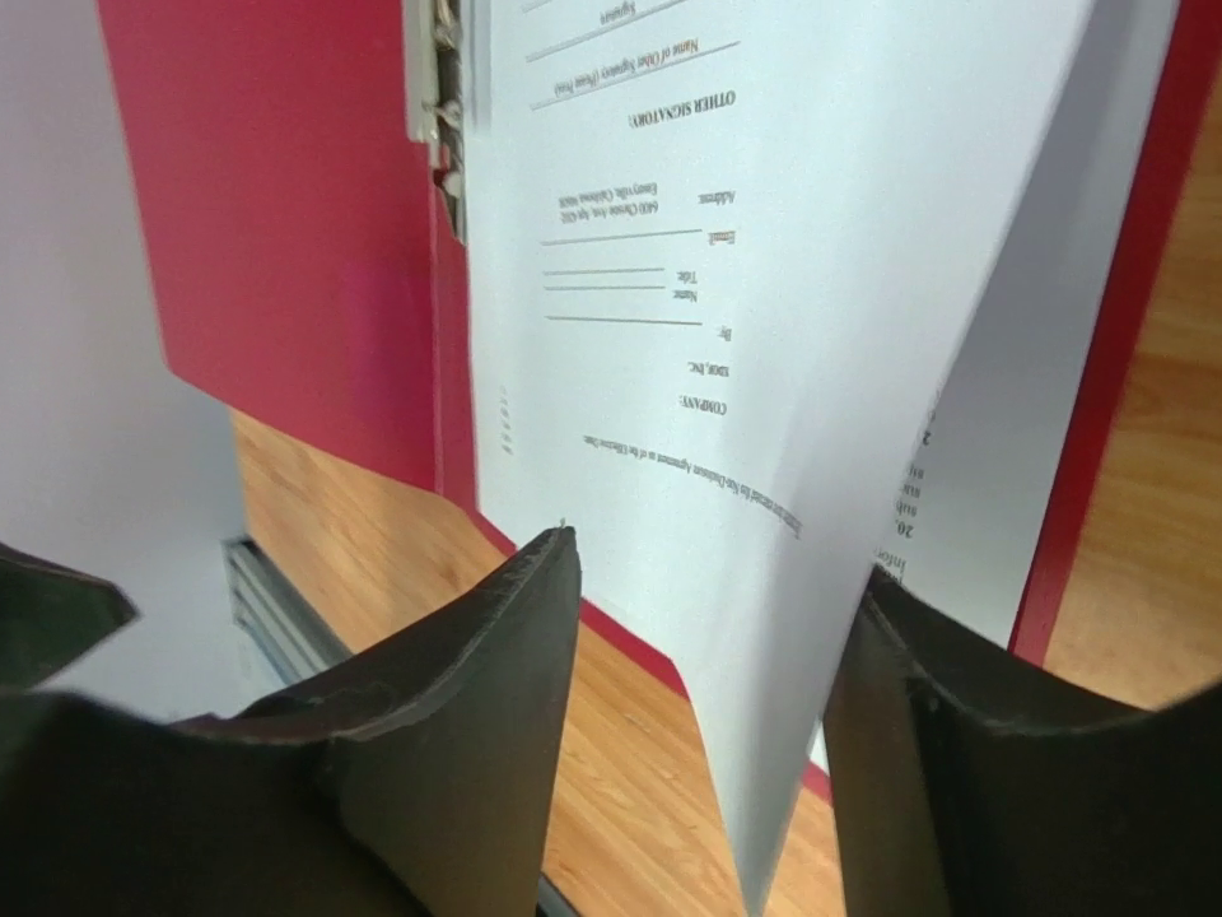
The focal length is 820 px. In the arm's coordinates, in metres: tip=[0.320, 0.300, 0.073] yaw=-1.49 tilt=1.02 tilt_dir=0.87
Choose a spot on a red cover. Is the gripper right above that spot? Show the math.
Red cover: at (308, 271)
Going straight down, the gripper lands at: (870, 494)
Offset right in the picture ≈ -0.289 m
Offset up in the picture ≈ 0.047 m
Picture right, in the arm's axes = (cos(yaw), sin(yaw)) = (cos(-1.49), sin(-1.49)) = (0.081, -0.997)
Picture up, in the arm's axes = (-sin(yaw), cos(yaw)) = (0.997, 0.081)
Move = offset right * picture right + offset up * picture up = -0.289 * (0.081, -0.997) + 0.047 * (0.997, 0.081) = (0.023, 0.292) m
Target = tip + move = (0.320, 0.300) + (0.023, 0.292) = (0.343, 0.592) m
Length of the move = sqrt(0.023^2 + 0.292^2) = 0.293 m
Lined up (within 0.02 m)? 0.293 >= 0.02, so no
